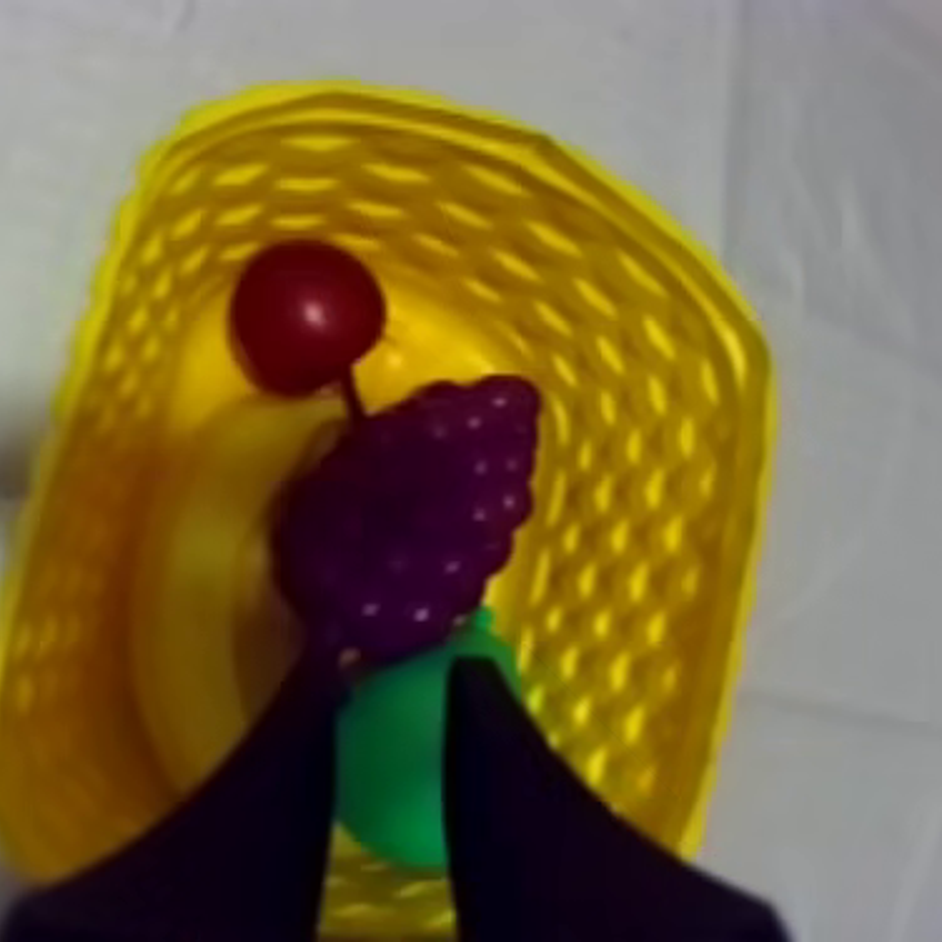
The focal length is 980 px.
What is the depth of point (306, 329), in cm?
27.6
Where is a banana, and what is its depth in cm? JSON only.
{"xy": [201, 602], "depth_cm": 28.6}
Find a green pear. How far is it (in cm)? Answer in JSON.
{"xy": [399, 742], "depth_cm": 25.7}
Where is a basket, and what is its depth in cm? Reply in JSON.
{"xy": [665, 326], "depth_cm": 27.8}
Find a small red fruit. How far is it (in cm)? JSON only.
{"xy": [306, 314], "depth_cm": 27.6}
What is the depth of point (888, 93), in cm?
43.9
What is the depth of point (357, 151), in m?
0.245
